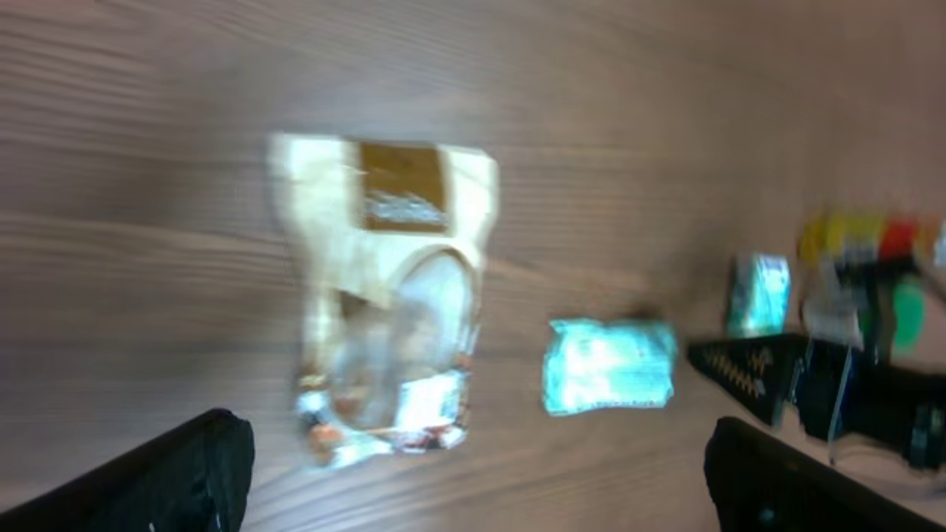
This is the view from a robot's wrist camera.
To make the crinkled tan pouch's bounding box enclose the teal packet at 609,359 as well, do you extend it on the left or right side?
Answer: Right
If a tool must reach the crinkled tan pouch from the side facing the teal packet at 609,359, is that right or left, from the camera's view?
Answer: Right
